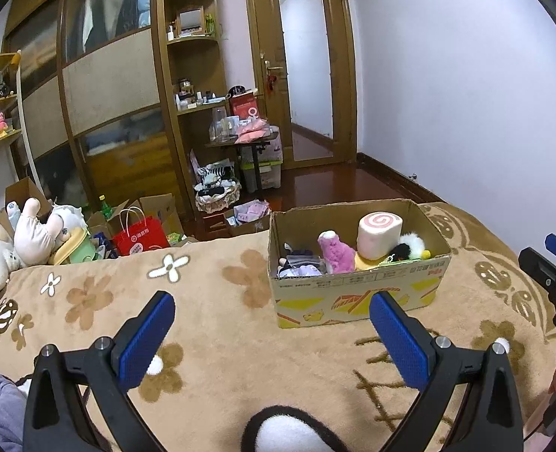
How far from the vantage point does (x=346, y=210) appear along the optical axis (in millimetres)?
362

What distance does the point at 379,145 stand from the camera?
1.826 meters

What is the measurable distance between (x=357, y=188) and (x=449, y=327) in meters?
1.572

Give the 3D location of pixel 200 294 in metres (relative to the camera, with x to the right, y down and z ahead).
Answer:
(-0.133, 0.118, 0.372)

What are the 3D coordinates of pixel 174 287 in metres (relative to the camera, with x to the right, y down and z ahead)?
(-0.192, 0.113, 0.390)

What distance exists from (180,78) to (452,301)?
1643mm

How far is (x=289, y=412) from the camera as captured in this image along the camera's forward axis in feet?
0.667

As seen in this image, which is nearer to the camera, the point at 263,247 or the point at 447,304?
the point at 447,304

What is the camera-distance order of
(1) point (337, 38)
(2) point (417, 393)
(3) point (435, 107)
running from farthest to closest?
(1) point (337, 38) > (3) point (435, 107) > (2) point (417, 393)

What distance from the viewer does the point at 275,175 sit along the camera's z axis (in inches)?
65.22

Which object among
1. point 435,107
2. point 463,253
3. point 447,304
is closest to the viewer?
point 447,304

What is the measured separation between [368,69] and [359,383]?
218.5 cm

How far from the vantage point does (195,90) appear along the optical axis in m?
1.238

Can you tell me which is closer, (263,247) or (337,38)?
(263,247)

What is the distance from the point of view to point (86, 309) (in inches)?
13.08

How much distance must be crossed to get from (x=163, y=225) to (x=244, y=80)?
1.289 metres

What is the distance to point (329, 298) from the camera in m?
0.267

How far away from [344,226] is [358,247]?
4.8 cm

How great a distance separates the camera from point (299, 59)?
161.5 cm

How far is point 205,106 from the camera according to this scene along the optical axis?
1.137 m

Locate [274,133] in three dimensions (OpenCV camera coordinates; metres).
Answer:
(-0.017, -0.545, 1.293)

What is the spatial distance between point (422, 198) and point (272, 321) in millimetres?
1574
